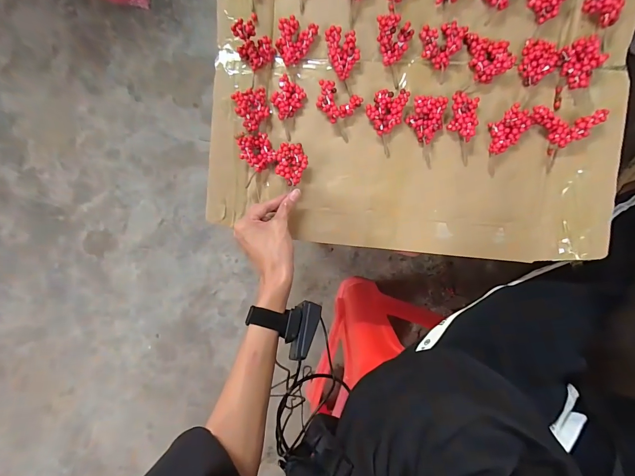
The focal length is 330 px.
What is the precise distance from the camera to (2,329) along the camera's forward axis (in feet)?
3.538

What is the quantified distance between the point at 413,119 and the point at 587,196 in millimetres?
250

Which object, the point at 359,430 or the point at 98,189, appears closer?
the point at 359,430

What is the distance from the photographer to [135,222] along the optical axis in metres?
1.033

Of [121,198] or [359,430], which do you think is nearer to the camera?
[359,430]

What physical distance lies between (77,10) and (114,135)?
16.45 inches

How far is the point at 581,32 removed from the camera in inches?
17.53

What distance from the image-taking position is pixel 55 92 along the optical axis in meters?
1.026

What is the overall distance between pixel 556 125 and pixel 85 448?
1.499 m

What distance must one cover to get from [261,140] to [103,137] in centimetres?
80.8

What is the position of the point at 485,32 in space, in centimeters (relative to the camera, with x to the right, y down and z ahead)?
(22.9, -28.0, 46.1)

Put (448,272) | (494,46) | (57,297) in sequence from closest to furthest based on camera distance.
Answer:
(494,46) → (448,272) → (57,297)

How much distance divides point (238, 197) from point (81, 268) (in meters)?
0.829

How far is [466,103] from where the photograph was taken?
0.452 m

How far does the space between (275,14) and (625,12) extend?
459 millimetres

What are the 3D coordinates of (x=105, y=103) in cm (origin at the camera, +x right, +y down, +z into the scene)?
(-66.0, -41.6, 100.5)

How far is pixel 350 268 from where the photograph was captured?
0.975 metres

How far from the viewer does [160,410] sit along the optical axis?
1.017 m

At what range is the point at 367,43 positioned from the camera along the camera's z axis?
1.572 ft

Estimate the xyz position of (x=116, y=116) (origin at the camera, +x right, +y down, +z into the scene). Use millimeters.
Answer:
(-622, -375, 999)

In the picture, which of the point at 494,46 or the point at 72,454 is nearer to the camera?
the point at 494,46

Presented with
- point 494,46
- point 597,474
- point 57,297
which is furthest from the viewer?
point 57,297

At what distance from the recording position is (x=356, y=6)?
46.8 cm
